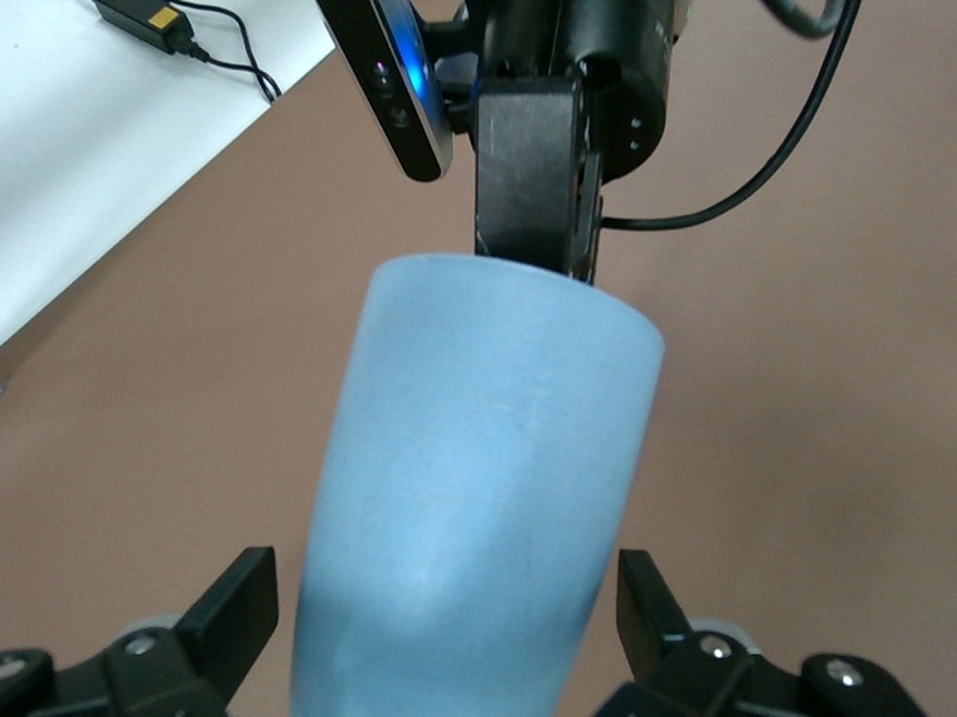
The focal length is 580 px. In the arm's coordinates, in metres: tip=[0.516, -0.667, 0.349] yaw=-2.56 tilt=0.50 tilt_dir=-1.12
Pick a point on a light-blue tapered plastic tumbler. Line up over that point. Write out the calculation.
Light-blue tapered plastic tumbler: pixel (500, 384)
Spot straight below the gripper: (446, 583)
Gap right in the image ≈ 0.011 m
Gap up in the image ≈ 0.038 m
Image right, in the arm's axes = (cos(yaw), sin(yaw)) = (cos(-2.56), sin(-2.56)) = (-0.836, -0.549)
Image up, in the arm's axes = (-sin(yaw), cos(yaw)) = (0.549, -0.836)
Move = gap right · image right + gap up · image up = 0.011 · (-0.836, -0.549) + 0.038 · (0.549, -0.836) = (0.012, -0.038) m
Goal = tip + move = (0.516, -0.667) + (0.012, -0.038) = (0.528, -0.705) m
Distance to move = √(0.012² + (-0.038)²) = 0.040 m
Lined up to begin with (within 0.02 m)? 0.040 ≥ 0.02, so no
